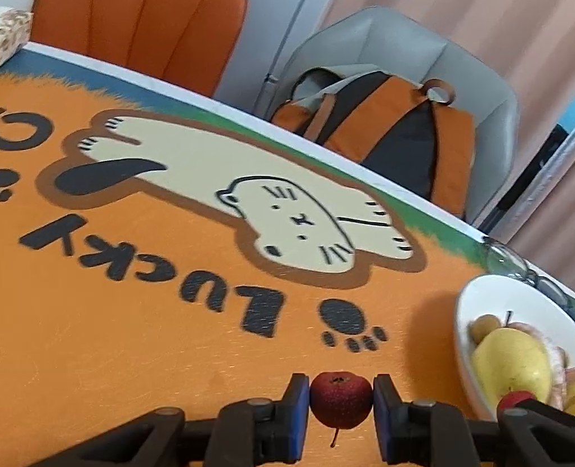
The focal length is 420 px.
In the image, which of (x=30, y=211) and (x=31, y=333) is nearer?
(x=31, y=333)

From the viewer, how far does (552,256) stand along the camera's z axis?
163.5cm

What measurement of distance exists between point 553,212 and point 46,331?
1.807 meters

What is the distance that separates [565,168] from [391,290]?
1.489 metres

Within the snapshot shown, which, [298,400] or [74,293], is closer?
[298,400]

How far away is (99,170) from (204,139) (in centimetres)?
11.9

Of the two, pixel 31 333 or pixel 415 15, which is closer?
pixel 31 333

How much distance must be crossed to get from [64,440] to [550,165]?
177.3cm

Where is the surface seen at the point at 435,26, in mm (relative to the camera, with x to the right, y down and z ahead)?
(483, -735, 1263)

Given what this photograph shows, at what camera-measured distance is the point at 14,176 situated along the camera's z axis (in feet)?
0.884

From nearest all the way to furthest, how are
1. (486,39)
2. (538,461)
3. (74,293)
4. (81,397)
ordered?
(538,461) < (81,397) < (74,293) < (486,39)

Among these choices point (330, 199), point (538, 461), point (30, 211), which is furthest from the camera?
point (330, 199)

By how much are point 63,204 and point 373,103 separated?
1.820 feet

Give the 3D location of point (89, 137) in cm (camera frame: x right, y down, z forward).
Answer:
(-17.7, -8.9, 33.7)

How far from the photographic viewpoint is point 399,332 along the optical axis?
29.8cm

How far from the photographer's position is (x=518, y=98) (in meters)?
1.324

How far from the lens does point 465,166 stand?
676mm

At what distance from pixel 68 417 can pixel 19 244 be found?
0.398 ft

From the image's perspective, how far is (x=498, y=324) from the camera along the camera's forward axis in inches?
11.72

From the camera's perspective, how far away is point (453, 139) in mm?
685

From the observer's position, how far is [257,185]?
371 mm

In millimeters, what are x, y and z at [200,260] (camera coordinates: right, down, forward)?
(-59, 18, 280)

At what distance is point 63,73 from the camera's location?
1.338 feet
